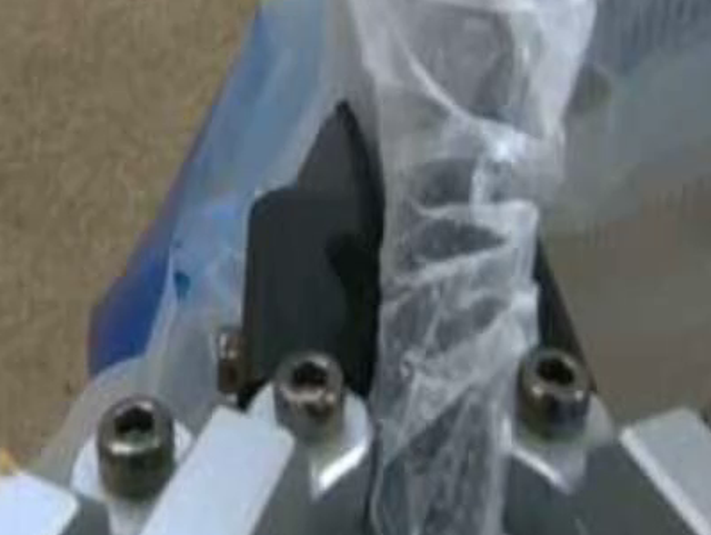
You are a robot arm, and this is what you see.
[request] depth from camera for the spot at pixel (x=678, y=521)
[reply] Seen from the camera, the spot at pixel (x=678, y=521) lies at a depth of 0.082 m.
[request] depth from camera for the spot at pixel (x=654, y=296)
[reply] Seen from the camera, the spot at pixel (x=654, y=296) lies at a depth of 0.254 m.
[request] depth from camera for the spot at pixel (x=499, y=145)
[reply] Seen from the camera, the spot at pixel (x=499, y=145) lies at a depth of 0.115 m.
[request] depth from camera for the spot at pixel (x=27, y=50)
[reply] Seen from the camera, the spot at pixel (x=27, y=50) lies at a depth of 0.447 m.
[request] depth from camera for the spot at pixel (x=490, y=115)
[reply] Seen from the camera, the spot at pixel (x=490, y=115) lies at a depth of 0.117 m.
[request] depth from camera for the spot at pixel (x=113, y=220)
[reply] Seen from the camera, the spot at pixel (x=113, y=220) lies at a depth of 0.433 m.
